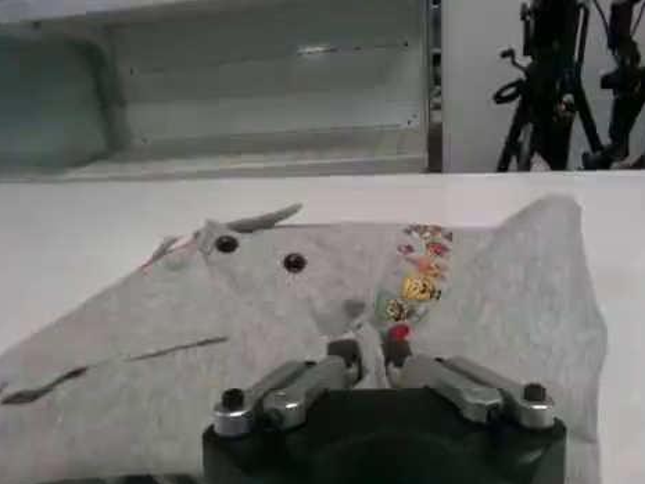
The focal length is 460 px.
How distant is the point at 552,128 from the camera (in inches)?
33.61

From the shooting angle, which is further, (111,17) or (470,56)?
(470,56)

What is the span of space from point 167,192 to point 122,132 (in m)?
0.95

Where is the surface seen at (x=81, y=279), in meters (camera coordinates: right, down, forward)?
(-0.193, 0.030, 0.382)

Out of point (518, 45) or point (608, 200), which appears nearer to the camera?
point (608, 200)

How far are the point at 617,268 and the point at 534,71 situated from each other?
31.07 inches

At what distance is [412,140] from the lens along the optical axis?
1097 mm

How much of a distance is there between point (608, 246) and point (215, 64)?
1.22 m

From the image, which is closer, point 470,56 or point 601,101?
point 601,101

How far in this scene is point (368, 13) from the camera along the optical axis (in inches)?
46.35

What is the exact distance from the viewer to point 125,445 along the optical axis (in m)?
0.18

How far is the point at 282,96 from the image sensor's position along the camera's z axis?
1307mm

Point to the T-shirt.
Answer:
(505, 286)

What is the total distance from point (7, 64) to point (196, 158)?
451mm

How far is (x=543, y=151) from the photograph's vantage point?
3.003 feet

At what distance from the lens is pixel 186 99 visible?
137.2 centimetres

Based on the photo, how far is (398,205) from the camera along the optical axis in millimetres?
458

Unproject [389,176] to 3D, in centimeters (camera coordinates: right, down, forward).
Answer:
(8.2, -7.9, 56.0)
